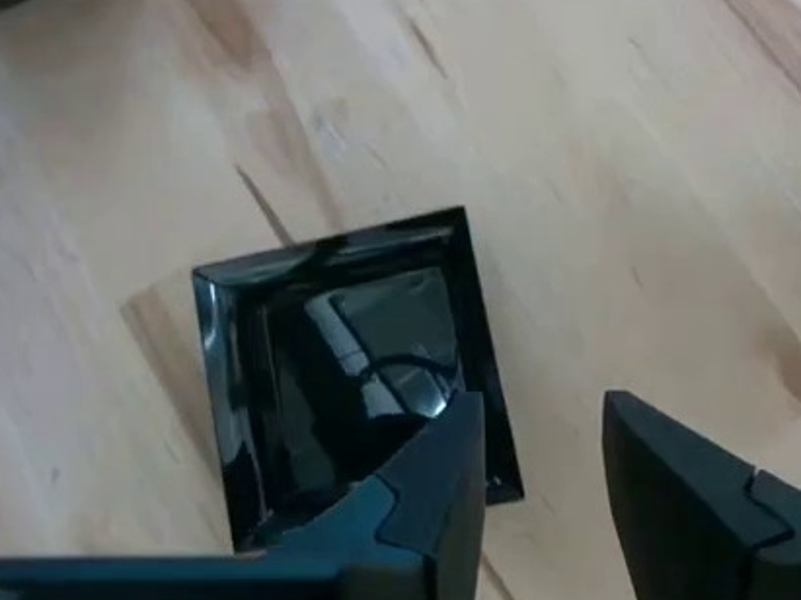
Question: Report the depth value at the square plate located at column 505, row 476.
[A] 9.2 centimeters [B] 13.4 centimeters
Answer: B

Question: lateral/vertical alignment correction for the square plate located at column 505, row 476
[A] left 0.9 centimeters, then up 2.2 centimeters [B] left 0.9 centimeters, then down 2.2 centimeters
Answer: B

